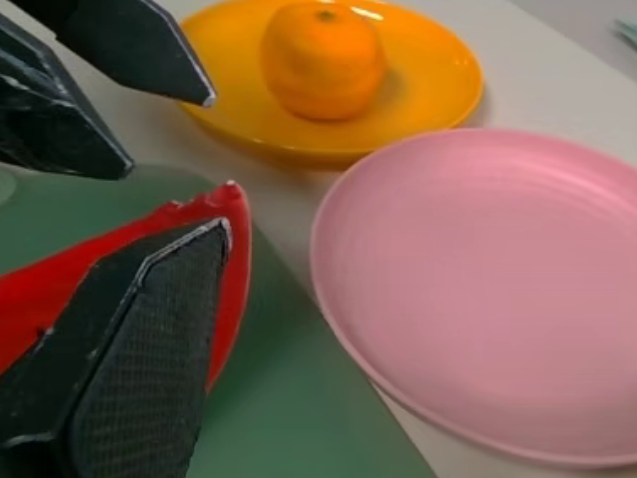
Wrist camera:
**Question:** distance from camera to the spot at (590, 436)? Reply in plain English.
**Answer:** The spot at (590, 436) sits about 0.237 m away.

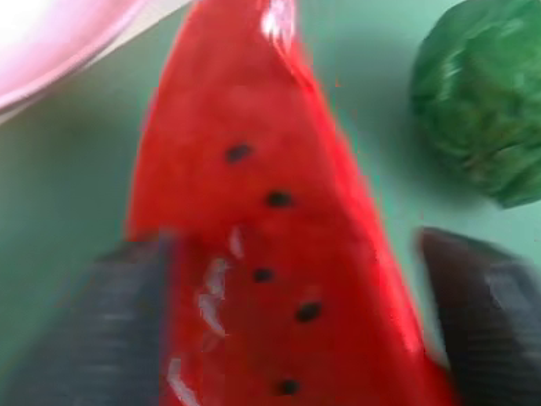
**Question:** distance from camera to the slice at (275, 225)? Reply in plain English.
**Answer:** The slice at (275, 225) sits about 0.094 m away.

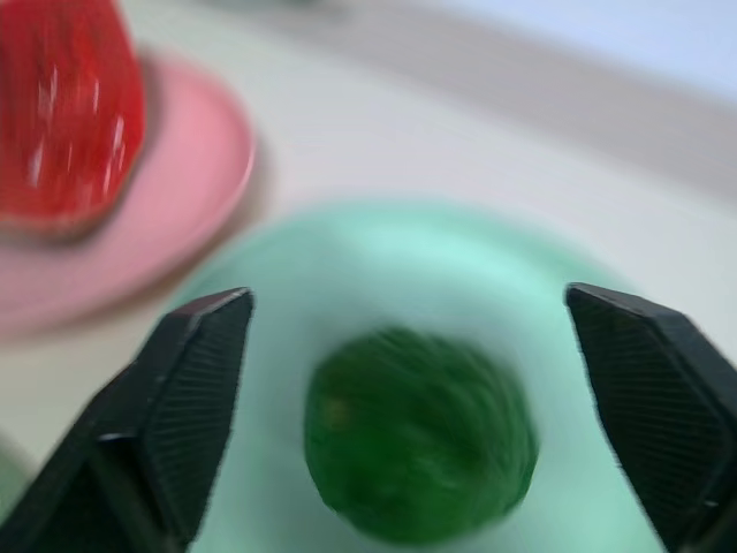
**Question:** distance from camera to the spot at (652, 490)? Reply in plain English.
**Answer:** The spot at (652, 490) sits about 0.072 m away.

